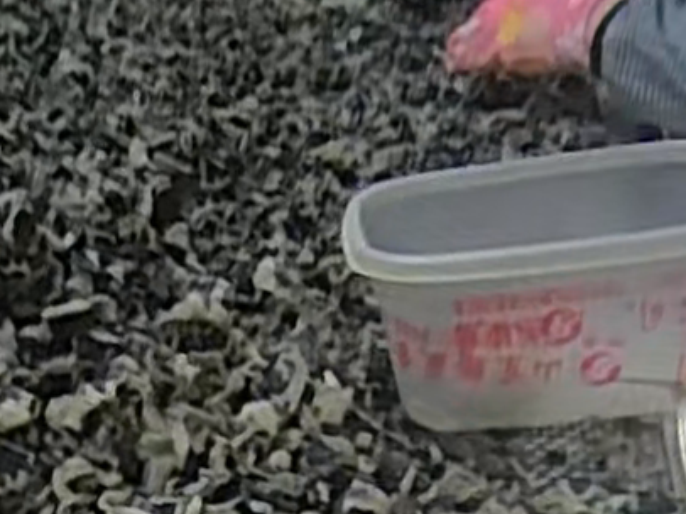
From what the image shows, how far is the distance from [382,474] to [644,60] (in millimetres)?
412

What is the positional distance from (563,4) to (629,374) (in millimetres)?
399

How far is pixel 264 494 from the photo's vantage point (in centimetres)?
47.8

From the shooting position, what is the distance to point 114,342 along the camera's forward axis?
487 mm

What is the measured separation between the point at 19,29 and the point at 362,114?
0.930 ft

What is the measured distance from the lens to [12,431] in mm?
438

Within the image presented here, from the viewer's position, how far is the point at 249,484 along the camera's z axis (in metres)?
0.48

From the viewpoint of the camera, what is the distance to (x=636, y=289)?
0.56 metres

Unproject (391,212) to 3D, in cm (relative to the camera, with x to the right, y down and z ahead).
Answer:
(2.6, -2.4, 70.1)

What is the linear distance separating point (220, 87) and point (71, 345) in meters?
0.51

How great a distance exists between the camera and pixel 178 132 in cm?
85.4

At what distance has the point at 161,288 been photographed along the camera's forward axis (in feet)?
1.84

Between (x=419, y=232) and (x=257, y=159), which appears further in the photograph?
(x=257, y=159)

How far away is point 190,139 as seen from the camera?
0.86 m

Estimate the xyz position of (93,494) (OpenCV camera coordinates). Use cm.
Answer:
(-9.2, 8.8, 44.5)

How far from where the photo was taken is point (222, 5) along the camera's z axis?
48.43 inches

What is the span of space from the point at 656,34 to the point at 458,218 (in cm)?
21.2

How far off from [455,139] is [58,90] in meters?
0.30

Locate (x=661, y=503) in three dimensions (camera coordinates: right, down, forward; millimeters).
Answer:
(144, 112, 575)
